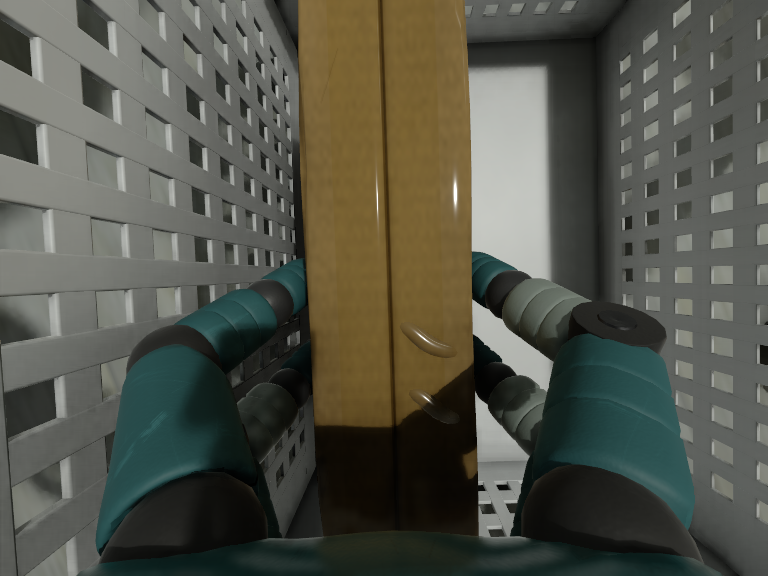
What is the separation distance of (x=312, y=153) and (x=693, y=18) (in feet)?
0.682

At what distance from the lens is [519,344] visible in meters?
0.229

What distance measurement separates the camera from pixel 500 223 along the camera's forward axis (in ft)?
0.744

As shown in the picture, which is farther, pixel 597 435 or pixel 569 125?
pixel 569 125

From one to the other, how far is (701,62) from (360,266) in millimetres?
201

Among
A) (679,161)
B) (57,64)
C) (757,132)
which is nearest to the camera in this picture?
(57,64)

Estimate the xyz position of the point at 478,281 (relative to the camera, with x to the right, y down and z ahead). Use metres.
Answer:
(0.030, -0.002, 0.102)

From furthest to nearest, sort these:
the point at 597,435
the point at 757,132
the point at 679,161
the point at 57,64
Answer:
the point at 679,161
the point at 757,132
the point at 57,64
the point at 597,435

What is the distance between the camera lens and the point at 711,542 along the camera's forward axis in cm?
15.9

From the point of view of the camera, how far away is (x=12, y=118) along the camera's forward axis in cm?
23.2

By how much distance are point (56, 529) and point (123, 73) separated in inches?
4.28

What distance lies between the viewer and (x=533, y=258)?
22.7cm

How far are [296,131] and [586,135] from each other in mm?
202

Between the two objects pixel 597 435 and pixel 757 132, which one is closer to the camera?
pixel 597 435

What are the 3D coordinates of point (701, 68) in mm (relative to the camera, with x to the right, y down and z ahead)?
(154, -107, 155)

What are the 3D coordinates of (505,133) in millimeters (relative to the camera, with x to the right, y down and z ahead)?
(86, -109, 225)

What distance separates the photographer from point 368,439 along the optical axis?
97 mm

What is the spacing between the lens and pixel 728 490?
0.772ft

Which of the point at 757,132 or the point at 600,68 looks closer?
the point at 757,132

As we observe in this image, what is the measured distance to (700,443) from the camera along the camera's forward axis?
0.162 m

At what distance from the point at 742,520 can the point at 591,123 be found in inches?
9.27

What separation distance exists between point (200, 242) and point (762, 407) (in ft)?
1.058

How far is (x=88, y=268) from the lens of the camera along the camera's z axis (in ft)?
0.243
